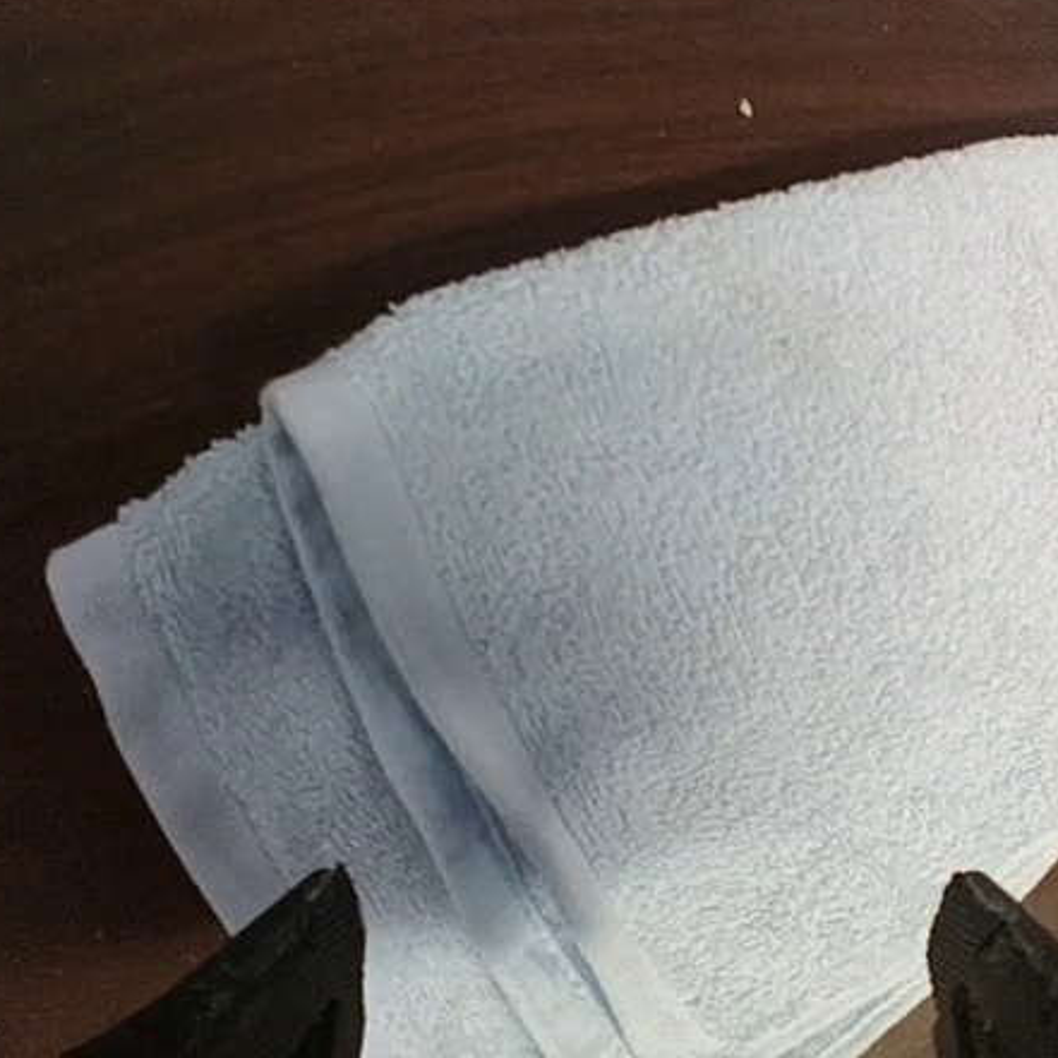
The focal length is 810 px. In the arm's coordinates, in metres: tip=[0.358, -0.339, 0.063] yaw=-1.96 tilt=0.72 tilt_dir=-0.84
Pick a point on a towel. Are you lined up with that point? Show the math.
Towel: pixel (728, 576)
Where the gripper would land if lowered vertically: (560, 856)
Offset right in the picture ≈ 0.030 m
Offset up in the picture ≈ 0.051 m
Picture right, in the arm's axes = (cos(yaw), sin(yaw)) = (cos(-1.96), sin(-1.96)) = (-0.379, -0.925)
Picture up, in the arm's axes = (-sin(yaw), cos(yaw)) = (0.925, -0.379)
Move = offset right × picture right + offset up × picture up = 0.030 × (-0.379, -0.925) + 0.051 × (0.925, -0.379) = (0.036, -0.047) m
Goal = tip + move = (0.358, -0.339) + (0.036, -0.047) = (0.394, -0.386) m
Distance to move = √(0.036² + (-0.047)²) = 0.059 m
Lined up (within 0.02 m)? 0.059 ≥ 0.02, so no
